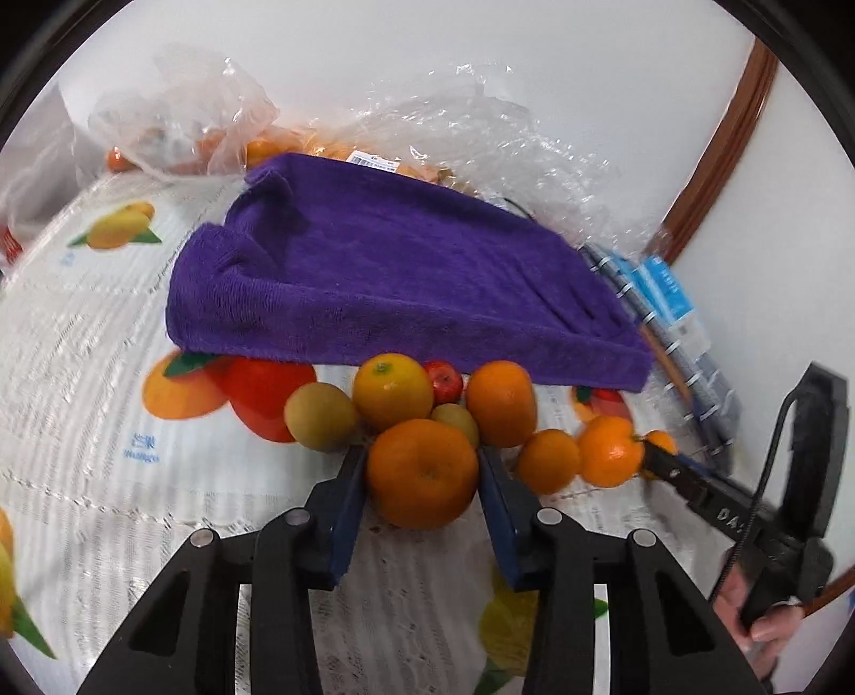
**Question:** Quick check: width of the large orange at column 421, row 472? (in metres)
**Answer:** 0.036

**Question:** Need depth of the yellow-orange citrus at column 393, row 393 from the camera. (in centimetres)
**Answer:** 12.3

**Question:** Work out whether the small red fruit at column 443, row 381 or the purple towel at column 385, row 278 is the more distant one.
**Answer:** purple towel

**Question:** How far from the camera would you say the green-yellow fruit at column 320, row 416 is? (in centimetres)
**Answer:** 11.4

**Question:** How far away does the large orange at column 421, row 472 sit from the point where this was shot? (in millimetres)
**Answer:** 96

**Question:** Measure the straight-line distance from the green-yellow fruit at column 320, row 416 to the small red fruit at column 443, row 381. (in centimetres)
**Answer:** 6.0

